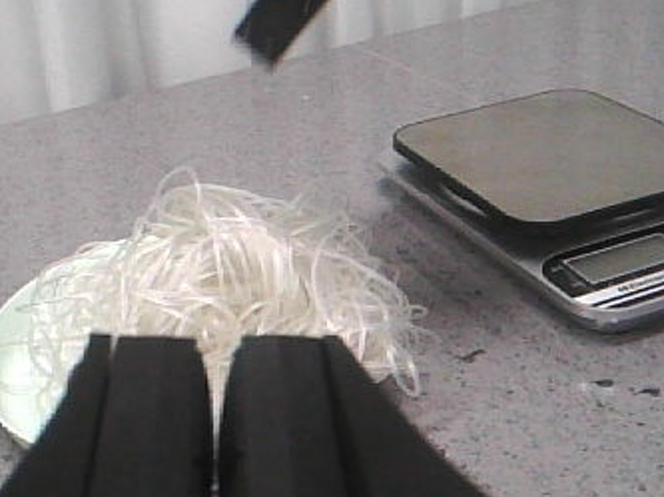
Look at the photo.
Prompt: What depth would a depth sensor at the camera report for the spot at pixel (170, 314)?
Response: ~37.2 cm

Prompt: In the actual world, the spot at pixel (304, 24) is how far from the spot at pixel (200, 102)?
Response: ~41.4 cm

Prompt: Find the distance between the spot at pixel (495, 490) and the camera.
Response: ~37.0 cm

